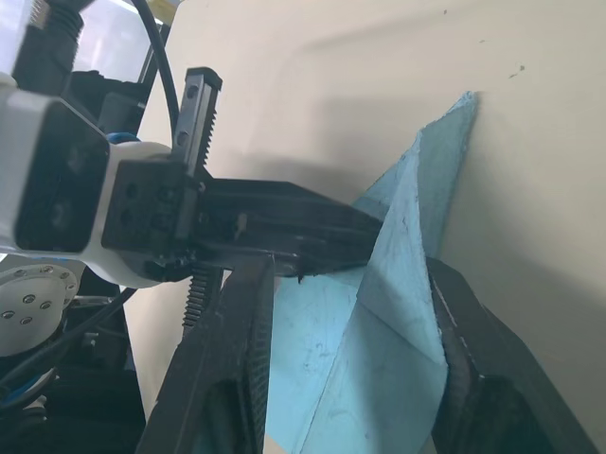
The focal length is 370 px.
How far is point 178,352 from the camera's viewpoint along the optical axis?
0.209 feet

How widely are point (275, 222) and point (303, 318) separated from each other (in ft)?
0.15

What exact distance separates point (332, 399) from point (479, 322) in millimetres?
49

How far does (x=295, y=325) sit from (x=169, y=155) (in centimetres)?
8.4

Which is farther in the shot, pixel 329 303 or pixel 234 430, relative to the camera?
pixel 329 303

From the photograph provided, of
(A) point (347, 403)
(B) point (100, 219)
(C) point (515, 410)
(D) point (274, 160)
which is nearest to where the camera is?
(C) point (515, 410)

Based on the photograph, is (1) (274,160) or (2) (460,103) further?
(1) (274,160)

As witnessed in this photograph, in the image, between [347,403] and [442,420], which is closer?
[442,420]

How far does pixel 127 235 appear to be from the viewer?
127 mm

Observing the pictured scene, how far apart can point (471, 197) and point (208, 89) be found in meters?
0.11

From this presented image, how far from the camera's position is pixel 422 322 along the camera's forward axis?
6.9 centimetres

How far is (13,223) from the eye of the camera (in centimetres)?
9.1

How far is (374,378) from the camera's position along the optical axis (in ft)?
0.26

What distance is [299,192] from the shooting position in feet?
0.40

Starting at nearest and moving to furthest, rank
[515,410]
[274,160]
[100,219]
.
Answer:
[515,410], [100,219], [274,160]

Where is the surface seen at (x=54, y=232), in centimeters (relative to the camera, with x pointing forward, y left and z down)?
(10.5, 7.1, 0.2)

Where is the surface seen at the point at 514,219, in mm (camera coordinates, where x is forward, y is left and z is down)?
(94, -54, -1)

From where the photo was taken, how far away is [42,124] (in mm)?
93

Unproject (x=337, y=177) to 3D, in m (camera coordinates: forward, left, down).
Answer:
(0.168, -0.015, -0.021)

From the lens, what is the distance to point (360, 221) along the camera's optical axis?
0.12 metres

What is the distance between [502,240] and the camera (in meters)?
0.10

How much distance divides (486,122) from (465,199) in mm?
23
